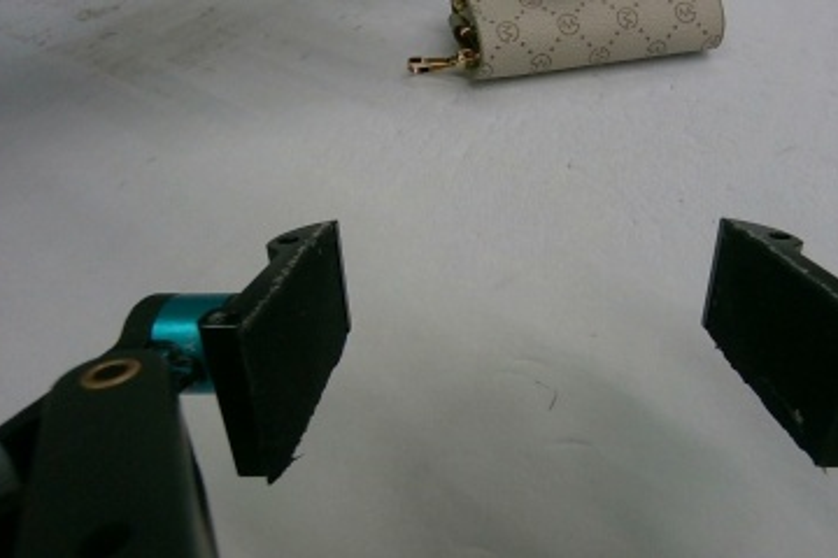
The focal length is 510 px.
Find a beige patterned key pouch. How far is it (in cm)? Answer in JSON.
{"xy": [522, 38], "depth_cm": 19.3}
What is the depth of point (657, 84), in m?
0.203
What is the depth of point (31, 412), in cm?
6.5
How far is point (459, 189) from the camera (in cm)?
17.1
